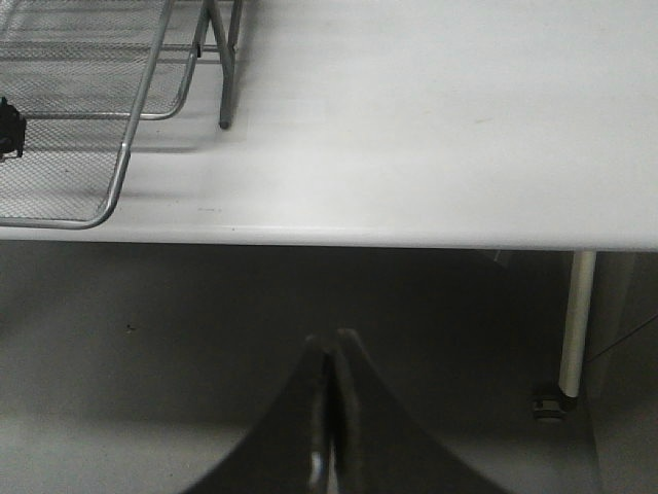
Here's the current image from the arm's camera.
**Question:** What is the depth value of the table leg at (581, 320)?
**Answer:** 78 centimeters from the camera.

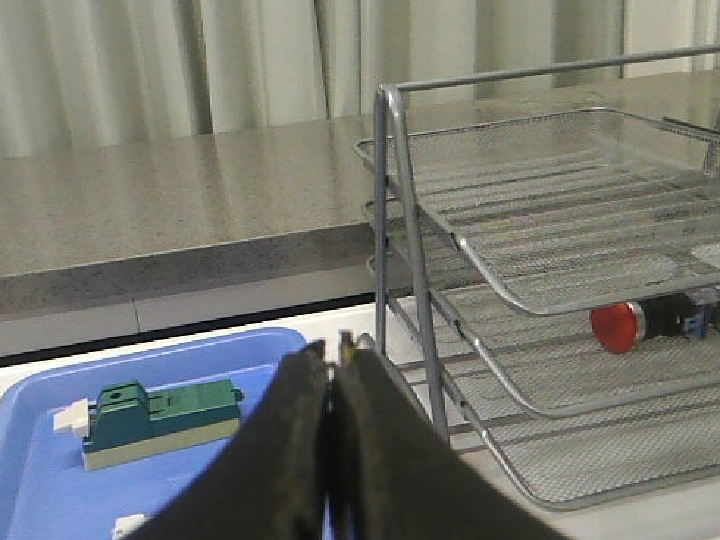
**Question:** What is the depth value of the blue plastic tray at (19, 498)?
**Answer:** 52 centimeters from the camera.

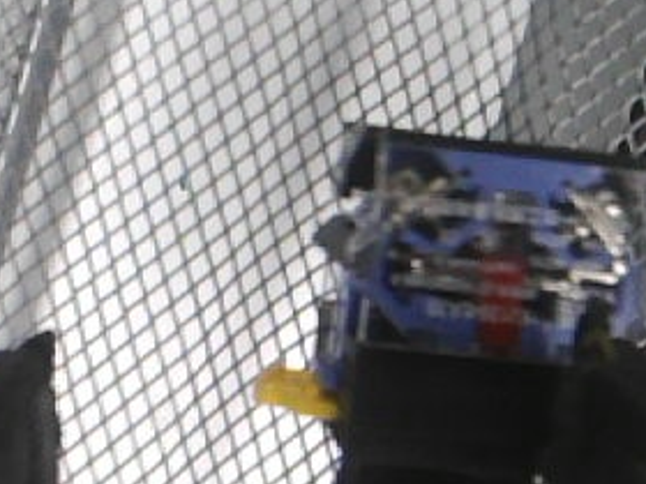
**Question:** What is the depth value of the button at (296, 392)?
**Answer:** 16 centimeters from the camera.

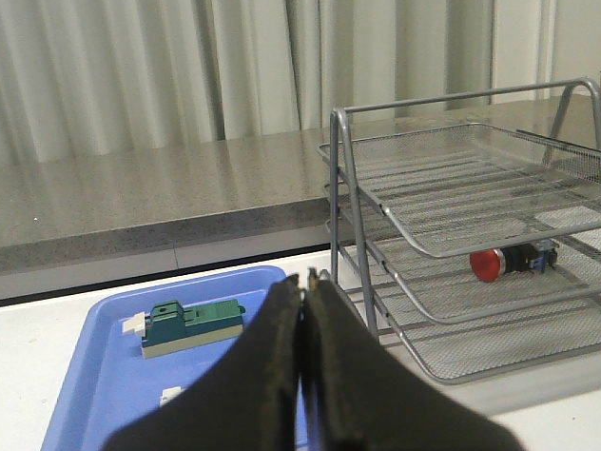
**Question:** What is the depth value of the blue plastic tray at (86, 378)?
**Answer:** 50 centimeters from the camera.

